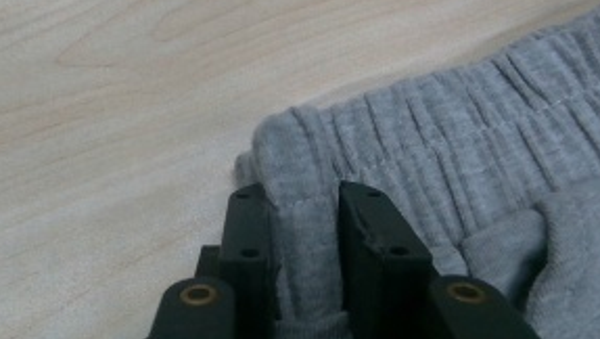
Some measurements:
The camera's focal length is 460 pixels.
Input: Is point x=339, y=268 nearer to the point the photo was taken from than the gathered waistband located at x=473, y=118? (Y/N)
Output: Y
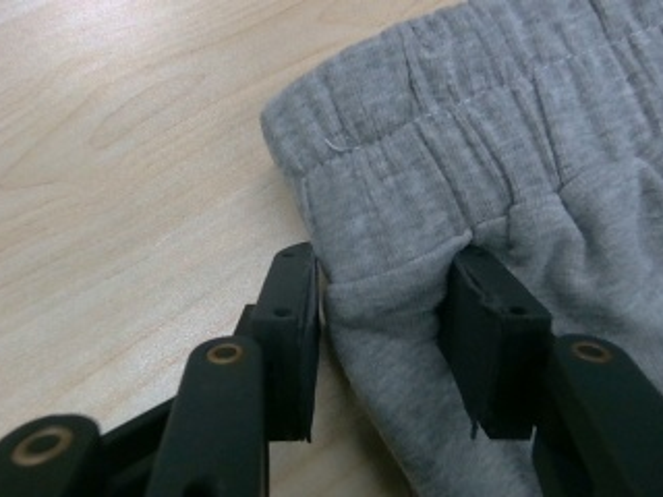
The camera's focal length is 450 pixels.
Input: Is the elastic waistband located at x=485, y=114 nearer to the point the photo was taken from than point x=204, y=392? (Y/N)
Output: N
